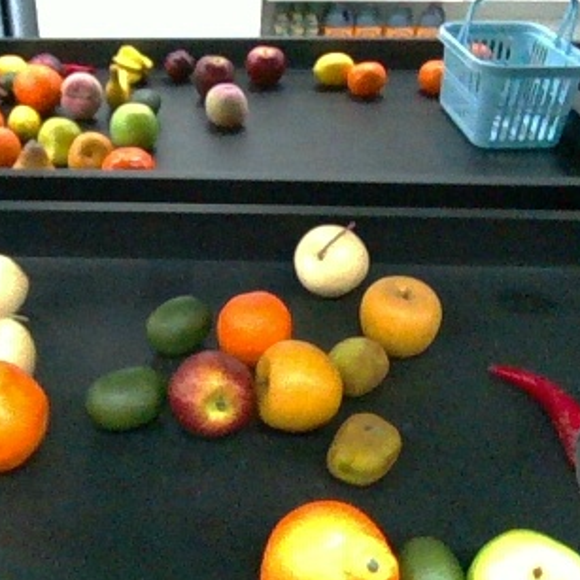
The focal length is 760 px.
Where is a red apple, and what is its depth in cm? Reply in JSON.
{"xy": [212, 392], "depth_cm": 69.6}
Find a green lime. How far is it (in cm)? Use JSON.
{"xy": [123, 399], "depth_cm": 70.6}
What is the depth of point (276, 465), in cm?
67.8
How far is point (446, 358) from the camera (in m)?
0.814
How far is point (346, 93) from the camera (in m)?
1.611
